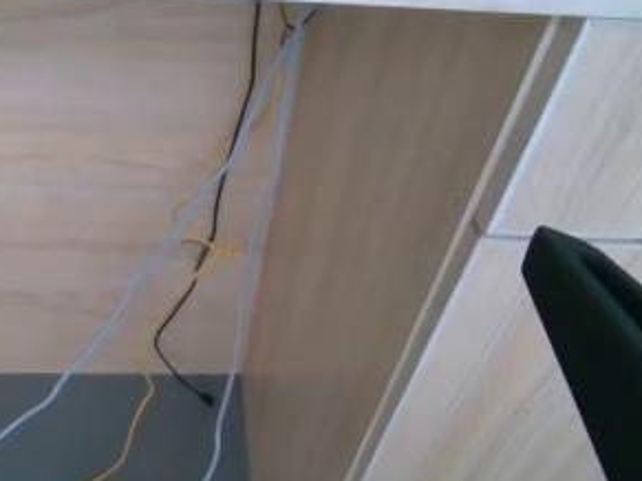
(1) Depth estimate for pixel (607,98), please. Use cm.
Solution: Estimated at 34.6 cm.
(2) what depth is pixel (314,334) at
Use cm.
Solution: 79.0 cm.
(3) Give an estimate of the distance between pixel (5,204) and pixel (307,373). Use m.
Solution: Around 0.512 m.
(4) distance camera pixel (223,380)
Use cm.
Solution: It's roughly 130.5 cm from the lens.
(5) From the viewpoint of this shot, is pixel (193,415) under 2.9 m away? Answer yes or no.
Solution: yes
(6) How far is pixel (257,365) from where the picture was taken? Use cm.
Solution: It's roughly 114.7 cm from the lens.
